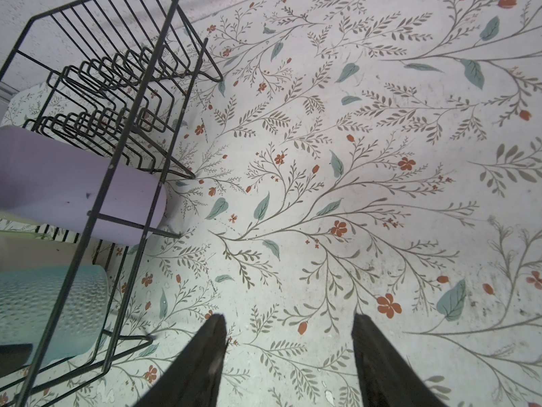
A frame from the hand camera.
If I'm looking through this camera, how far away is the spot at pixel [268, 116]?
0.300 m.
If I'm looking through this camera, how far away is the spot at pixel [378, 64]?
0.258 m.
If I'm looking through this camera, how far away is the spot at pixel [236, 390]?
0.224 m.
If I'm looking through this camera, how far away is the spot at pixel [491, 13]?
0.222 m.
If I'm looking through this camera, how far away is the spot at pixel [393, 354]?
0.069 m.
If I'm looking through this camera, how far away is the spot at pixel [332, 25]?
0.302 m.
